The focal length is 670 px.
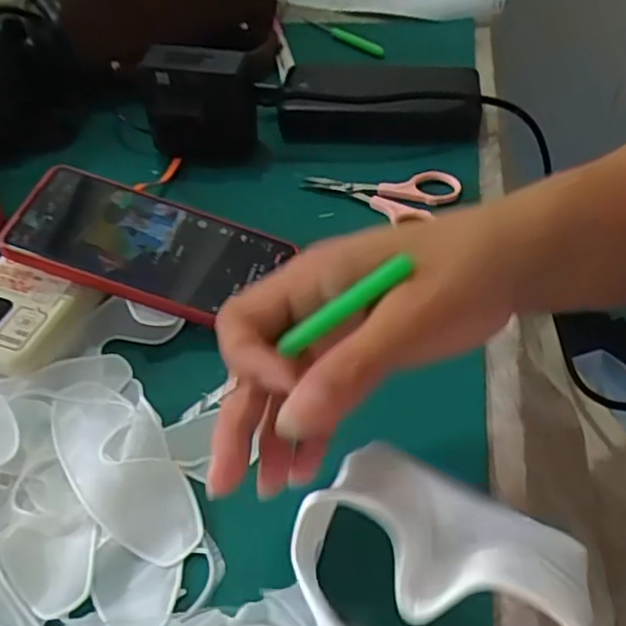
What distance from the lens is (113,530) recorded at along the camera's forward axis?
30.9cm

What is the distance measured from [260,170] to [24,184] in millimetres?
183

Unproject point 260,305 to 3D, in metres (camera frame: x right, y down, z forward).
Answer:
(-0.020, -0.003, 0.258)

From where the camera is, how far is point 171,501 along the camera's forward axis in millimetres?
319

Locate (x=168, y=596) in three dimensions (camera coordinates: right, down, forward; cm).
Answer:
(-6.5, 12.7, 29.8)

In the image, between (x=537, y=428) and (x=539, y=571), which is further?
(x=537, y=428)

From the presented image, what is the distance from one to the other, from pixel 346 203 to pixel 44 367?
8.92 inches

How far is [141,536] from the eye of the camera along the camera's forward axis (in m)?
0.309

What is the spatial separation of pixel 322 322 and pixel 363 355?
2.4cm

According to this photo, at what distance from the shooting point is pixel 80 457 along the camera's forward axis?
332 millimetres

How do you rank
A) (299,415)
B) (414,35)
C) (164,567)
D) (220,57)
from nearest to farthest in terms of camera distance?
(299,415)
(164,567)
(220,57)
(414,35)

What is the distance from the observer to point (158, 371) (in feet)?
1.258

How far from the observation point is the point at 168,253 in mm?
404

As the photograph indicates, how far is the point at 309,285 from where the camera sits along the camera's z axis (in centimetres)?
25.8

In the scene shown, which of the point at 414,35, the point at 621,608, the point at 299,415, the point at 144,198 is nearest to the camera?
the point at 299,415

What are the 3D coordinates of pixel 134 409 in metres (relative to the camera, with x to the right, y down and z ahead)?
(-0.094, 0.051, 0.349)

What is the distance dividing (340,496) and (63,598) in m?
0.134

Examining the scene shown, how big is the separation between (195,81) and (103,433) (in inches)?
10.21

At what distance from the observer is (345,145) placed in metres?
0.519

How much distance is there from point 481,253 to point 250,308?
0.304 feet

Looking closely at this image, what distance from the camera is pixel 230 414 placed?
0.857 feet

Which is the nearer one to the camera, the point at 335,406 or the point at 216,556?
the point at 335,406

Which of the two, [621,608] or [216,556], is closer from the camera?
[216,556]
